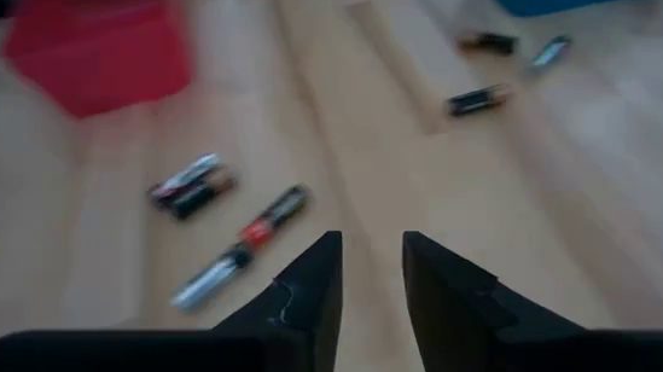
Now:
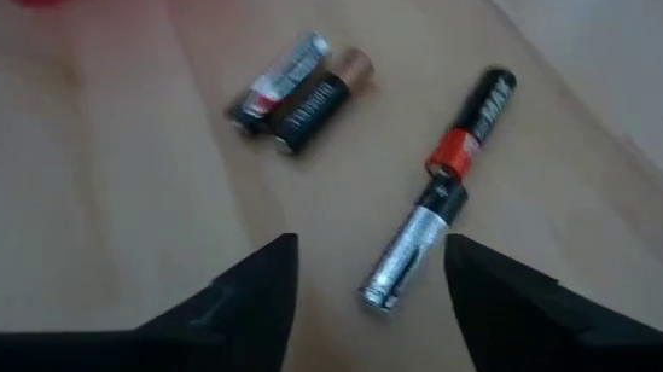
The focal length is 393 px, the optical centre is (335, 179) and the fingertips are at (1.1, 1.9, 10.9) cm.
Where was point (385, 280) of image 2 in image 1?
[186, 296]
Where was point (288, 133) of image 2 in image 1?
[174, 207]
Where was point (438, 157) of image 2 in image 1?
[242, 232]
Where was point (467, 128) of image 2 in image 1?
[267, 218]
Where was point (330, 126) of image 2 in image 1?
[206, 205]
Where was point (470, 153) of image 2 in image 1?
[260, 233]
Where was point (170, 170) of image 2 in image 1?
[113, 220]
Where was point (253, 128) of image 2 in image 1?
[162, 202]
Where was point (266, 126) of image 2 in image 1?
[169, 202]
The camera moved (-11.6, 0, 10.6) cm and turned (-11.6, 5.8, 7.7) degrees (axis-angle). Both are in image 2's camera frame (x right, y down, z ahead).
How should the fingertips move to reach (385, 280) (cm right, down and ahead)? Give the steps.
In image 1: (186, 296)
Lens distortion: small
Corrected for the turn = (186, 296) rotated by (11.6, -5.8, -7.7) degrees = (158, 238)
Disparity in x = 158 - 385 = -227 px
Pixels from centre = 158 - 335 = -177 px
Depth = (focal length * move right - pixels from centre * move ahead) / disparity = (393 * (-11.6) - (-177) * 10.6) / (-227) = (-4558.8 - (-1876.2)) / (-227) = -2682.6 / (-227) = 11.8 cm
Right of the camera = (x - centre x) * depth / focal length = (385 - 335) * 11.8 / 393 = 1.5 cm
Down from the camera = (y - centre y) * depth / focal length = (280 - 179) * 11.8 / 393 = 3.0 cm
Offset = (right, down, depth) - fingertips = (1.5, 3.0, 11.8) - (1.1, 1.9, 10.9) = (0.4, 1.1, 0.9) cm
Is that point where the fingertips would close? maybe
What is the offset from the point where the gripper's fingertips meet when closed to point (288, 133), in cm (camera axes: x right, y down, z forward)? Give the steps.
In image 1: (174, 207)
Lens distortion: small
Corrected for the turn = (174, 207) rotated by (11.6, -5.8, -7.7) degrees = (125, 152)
Disparity in x = 125 - 288 = -163 px
Pixels from centre = 125 - 335 = -210 px
Depth = (focal length * move right - pixels from centre * move ahead) / disparity = (393 * (-11.6) - (-210) * 10.6) / (-163) = (-4558.8 - (-2226)) / (-163) = -2332.8 / (-163) = 14.3 cm
Right of the camera = (x - centre x) * depth / focal length = (288 - 335) * 14.3 / 393 = -1.7 cm
Down from the camera = (y - centre y) * depth / focal length = (133 - 179) * 14.3 / 393 = -1.7 cm
Offset = (right, down, depth) - fingertips = (-1.7, -1.7, 14.3) - (1.1, 1.9, 10.9) = (-2.8, -3.6, 3.4) cm
Is that point where the fingertips would close? no
